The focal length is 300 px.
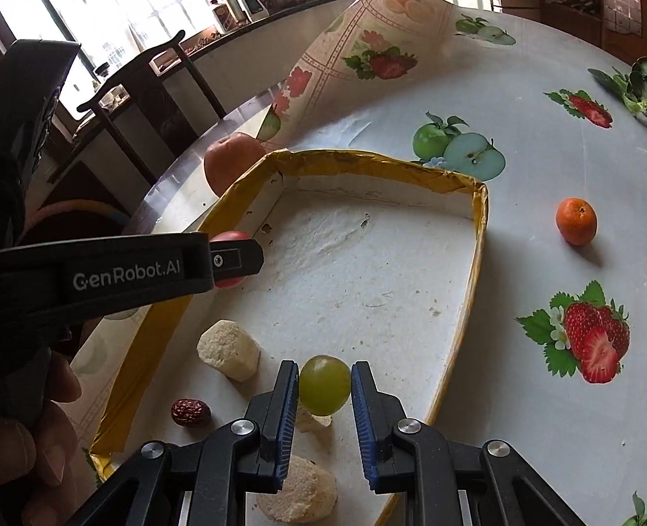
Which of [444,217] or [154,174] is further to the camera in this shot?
[154,174]

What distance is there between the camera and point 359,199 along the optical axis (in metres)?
0.248

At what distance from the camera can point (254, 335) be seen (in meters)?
0.205

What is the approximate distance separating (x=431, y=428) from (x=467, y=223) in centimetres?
17.1

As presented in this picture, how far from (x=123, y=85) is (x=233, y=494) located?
1178 millimetres

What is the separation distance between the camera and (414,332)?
173 mm

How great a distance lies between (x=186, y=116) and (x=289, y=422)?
1.201m

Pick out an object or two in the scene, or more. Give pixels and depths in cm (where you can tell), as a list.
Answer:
- tomato [228, 234]
- red date [190, 412]: 16.5 cm
- green grape [324, 385]: 11.4 cm

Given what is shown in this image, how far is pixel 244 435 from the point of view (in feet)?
0.232

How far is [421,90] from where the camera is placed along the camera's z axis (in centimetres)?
29.1

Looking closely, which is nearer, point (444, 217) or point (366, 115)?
point (444, 217)

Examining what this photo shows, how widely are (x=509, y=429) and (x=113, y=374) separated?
1.008 ft

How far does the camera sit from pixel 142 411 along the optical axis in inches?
7.08

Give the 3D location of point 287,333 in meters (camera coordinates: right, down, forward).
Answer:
(-0.025, 0.047, 0.199)

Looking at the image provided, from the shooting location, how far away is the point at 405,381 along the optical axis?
0.157 metres

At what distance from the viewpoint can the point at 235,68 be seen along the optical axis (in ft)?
3.266

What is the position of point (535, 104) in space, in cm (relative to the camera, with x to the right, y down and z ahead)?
(22.3, -17.6, 22.9)

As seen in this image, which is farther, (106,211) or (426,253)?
(106,211)
